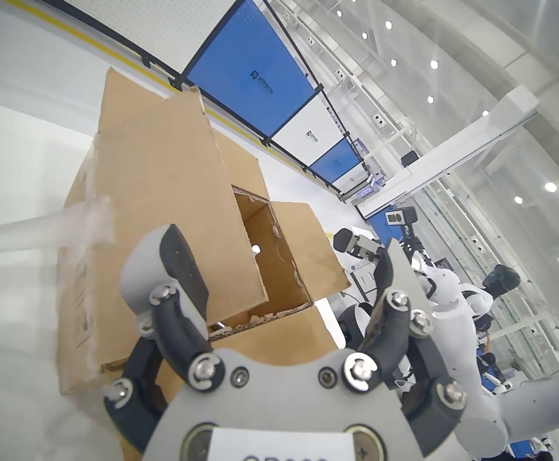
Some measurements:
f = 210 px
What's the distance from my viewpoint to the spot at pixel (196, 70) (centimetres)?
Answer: About 194.8 cm from the camera.
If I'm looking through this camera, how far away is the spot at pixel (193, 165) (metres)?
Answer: About 0.193 m from the camera.
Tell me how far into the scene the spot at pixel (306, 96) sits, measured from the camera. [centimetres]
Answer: Looks like 271.5 cm.
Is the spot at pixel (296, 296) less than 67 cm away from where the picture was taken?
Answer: yep
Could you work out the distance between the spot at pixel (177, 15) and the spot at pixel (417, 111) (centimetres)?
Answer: approx 824.9 cm
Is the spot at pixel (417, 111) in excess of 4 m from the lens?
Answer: yep
